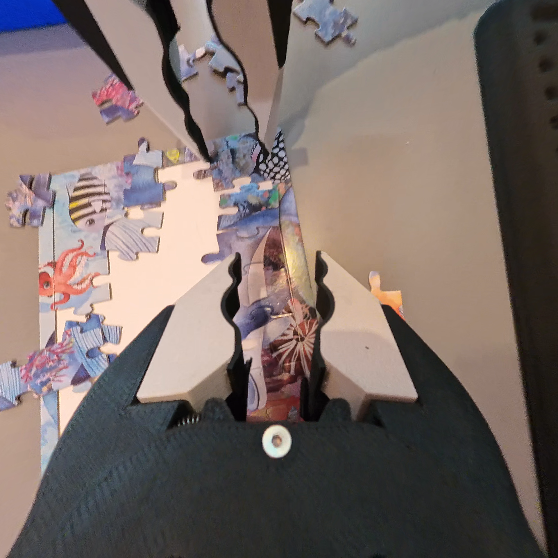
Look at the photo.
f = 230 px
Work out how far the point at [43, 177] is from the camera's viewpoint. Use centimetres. 20.4 centimetres
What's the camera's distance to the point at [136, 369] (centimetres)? 6.8 centimetres
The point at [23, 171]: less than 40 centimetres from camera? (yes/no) yes
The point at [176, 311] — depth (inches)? 3.5 inches
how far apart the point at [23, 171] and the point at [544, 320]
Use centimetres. 41.4 centimetres
